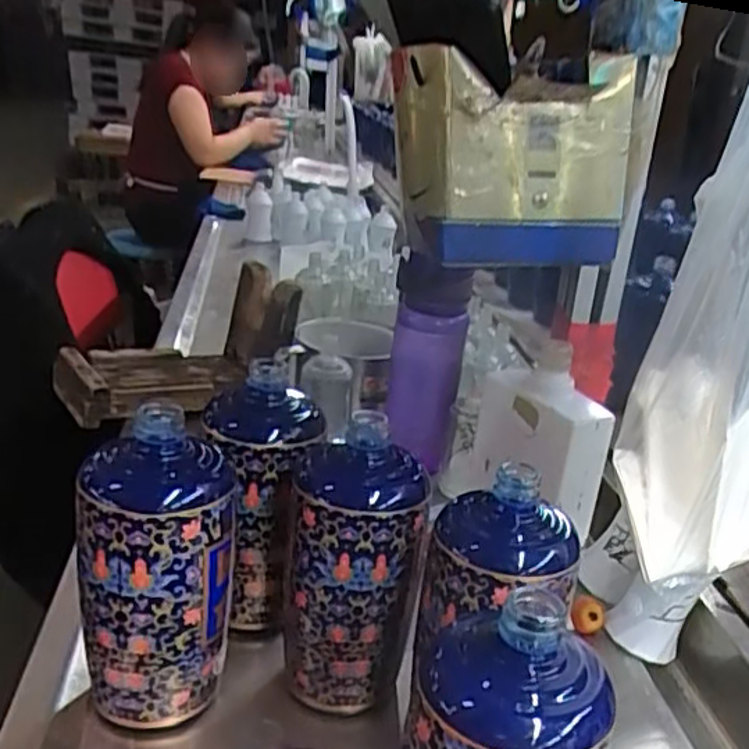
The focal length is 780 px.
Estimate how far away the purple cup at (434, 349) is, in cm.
80.1
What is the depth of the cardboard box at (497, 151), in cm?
56.9
